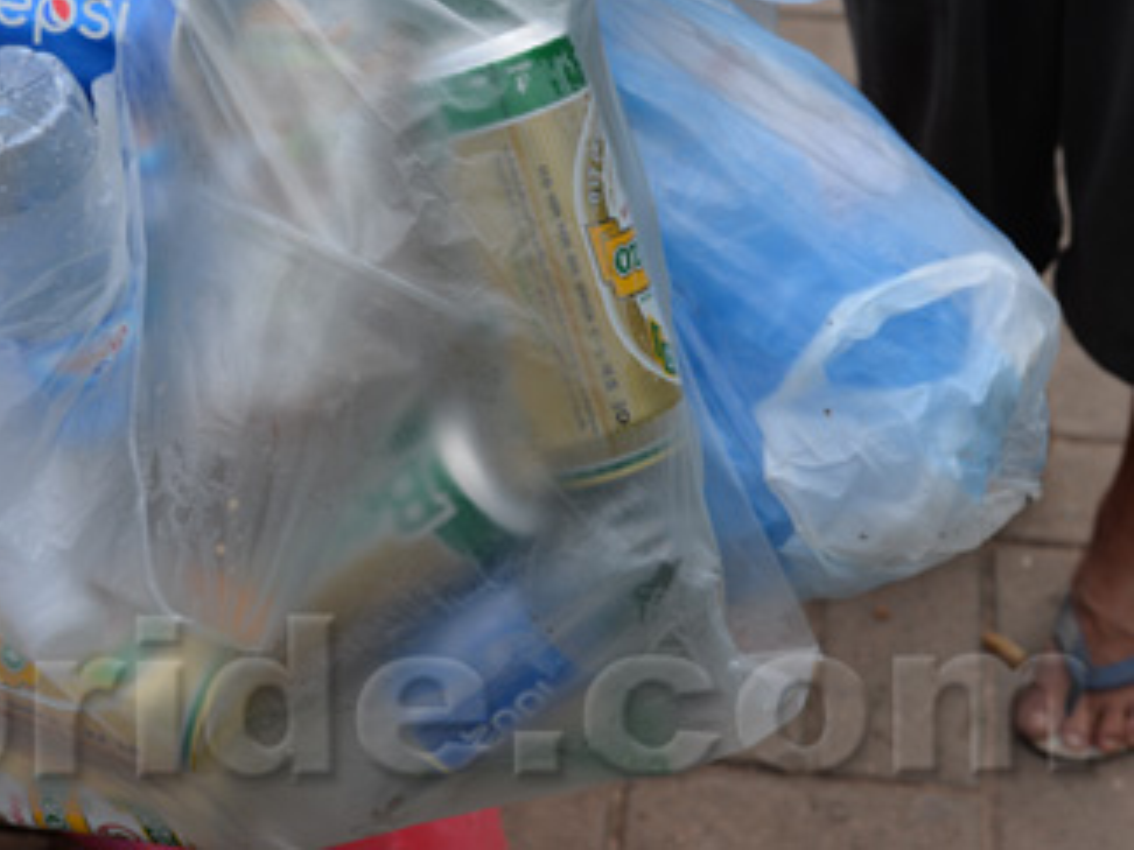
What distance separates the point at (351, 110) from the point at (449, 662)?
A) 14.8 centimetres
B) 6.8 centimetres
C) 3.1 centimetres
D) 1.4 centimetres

A

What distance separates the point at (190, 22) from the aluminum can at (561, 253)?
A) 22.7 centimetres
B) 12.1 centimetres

B

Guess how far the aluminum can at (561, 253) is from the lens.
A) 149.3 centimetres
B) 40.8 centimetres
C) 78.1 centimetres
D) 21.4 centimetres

C

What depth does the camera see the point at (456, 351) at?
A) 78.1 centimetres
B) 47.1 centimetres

A

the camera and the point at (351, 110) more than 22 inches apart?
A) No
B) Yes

B

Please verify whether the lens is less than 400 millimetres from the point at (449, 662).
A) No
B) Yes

A

